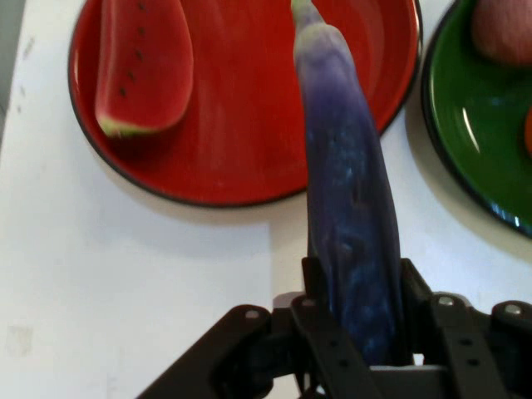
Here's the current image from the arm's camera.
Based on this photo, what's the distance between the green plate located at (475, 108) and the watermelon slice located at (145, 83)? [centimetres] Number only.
21.8
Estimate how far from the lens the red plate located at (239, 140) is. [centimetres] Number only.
35.9
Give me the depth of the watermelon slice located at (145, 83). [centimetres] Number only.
32.1
